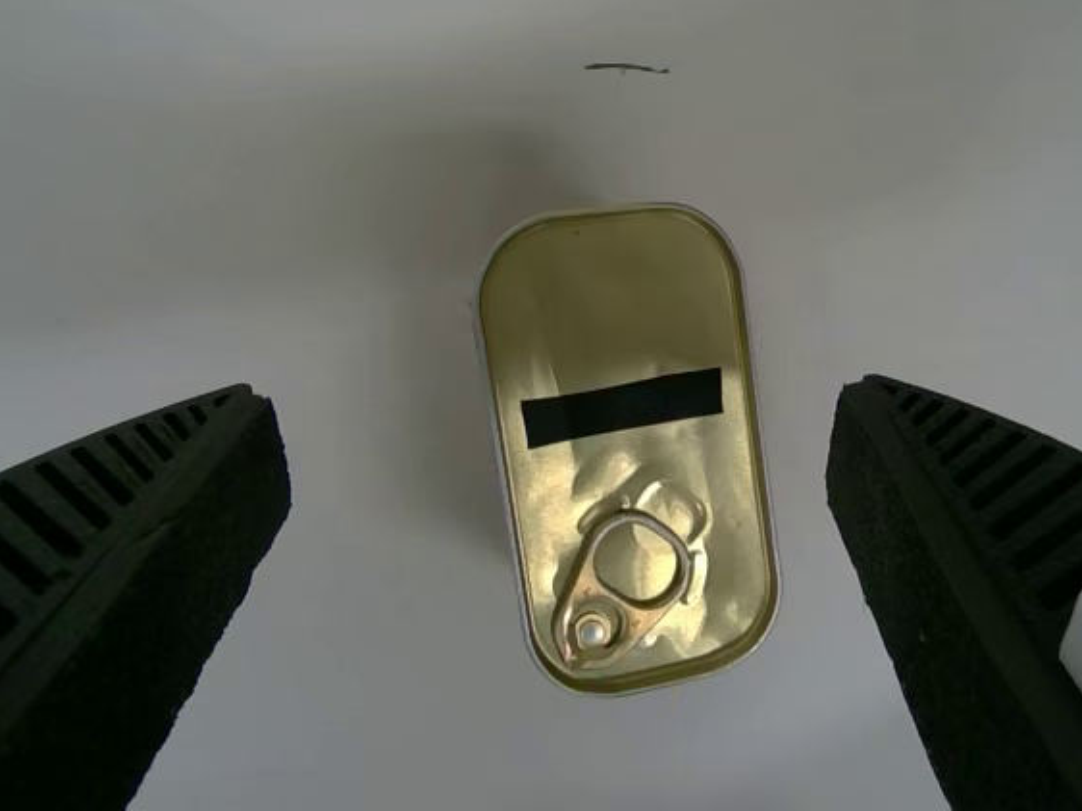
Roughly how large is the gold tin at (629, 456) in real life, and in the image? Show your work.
Physical span ~ 9.5 cm
Edges: (599, 213), (658, 685)
Apparent span = sqrt((658 - 599)**2 + (685 - 213)**2) = 476 px
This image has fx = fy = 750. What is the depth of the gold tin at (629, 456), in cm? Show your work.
Distance from the camera = focal length * physical span / apparent span = 750 * 9.5 / 476 = 15.0 cm
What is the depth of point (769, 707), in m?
0.214
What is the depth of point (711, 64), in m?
0.204
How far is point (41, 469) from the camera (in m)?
0.089
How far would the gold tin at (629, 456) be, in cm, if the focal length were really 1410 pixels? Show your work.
Distance from the camera = focal length * physical span / apparent span = 1410 * 9.5 / 476 = 28.1 cm
